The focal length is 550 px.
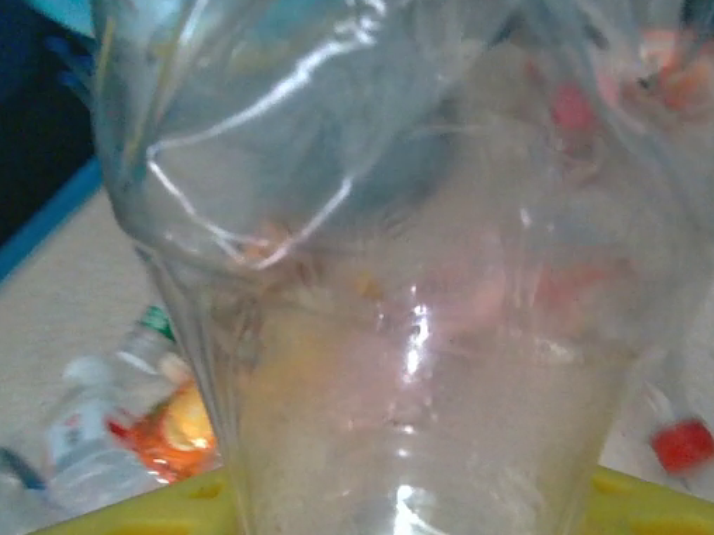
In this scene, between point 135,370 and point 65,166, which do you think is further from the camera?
point 65,166

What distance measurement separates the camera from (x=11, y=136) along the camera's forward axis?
735mm

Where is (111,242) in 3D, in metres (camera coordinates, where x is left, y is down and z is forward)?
(0.281, -0.029, 0.653)

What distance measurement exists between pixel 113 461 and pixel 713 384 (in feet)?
1.31

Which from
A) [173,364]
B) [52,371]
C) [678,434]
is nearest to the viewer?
[678,434]

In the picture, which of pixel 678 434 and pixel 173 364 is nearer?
pixel 678 434

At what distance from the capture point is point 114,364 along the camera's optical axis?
52.1 centimetres

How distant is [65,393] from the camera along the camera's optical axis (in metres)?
0.52

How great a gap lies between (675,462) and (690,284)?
0.475 feet

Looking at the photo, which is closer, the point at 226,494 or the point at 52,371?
the point at 226,494

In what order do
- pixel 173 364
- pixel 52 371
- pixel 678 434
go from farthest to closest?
pixel 52 371
pixel 173 364
pixel 678 434

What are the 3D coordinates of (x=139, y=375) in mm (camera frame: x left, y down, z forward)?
(193, 97, 501)

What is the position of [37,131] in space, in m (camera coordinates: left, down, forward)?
(0.421, -0.180, 0.757)

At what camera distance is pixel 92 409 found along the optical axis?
0.41m

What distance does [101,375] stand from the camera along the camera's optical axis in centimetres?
51.8

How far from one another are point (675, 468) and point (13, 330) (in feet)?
2.09

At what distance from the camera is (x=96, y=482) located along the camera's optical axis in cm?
39.0

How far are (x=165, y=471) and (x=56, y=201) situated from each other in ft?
1.82

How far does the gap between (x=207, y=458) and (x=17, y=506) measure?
0.18 meters

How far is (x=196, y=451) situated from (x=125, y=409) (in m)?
0.14

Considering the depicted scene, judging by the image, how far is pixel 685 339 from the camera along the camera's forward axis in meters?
0.34

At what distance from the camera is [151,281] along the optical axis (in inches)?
22.87

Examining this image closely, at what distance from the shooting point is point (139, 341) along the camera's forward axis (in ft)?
1.52
